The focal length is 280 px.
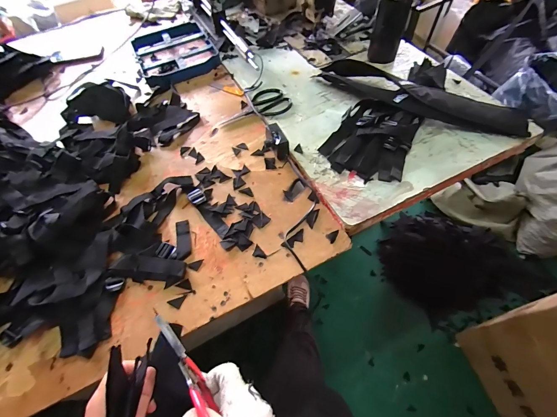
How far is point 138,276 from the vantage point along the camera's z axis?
0.493 m

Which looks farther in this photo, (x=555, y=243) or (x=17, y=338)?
(x=555, y=243)

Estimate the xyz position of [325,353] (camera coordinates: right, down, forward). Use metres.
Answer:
(0.174, 0.533, 1.038)

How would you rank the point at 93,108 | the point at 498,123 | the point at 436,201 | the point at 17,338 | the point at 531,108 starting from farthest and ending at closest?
the point at 436,201 → the point at 531,108 → the point at 93,108 → the point at 498,123 → the point at 17,338

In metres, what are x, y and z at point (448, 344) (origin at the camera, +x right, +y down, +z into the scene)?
(0.611, 0.490, 1.011)

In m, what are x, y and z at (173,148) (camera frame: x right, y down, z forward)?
(-0.249, -0.143, 0.666)

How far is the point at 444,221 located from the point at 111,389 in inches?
45.64

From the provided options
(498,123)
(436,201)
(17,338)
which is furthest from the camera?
(436,201)

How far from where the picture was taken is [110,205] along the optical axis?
60.0cm

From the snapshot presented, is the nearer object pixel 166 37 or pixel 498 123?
pixel 498 123

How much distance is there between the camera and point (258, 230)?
53.0 centimetres

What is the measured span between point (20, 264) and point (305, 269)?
51.6cm

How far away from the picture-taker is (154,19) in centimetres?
97.1

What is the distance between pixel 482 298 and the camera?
1047 millimetres

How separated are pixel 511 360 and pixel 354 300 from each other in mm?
493

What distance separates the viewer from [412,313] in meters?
1.079

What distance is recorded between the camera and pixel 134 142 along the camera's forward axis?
2.221 feet

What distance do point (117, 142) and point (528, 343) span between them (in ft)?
3.562

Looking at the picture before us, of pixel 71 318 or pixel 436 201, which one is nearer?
pixel 71 318

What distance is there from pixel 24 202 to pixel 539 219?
1.570 m

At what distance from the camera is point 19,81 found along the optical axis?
873 millimetres

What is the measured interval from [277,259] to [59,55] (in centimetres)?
108.3

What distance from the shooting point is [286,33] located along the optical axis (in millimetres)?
873
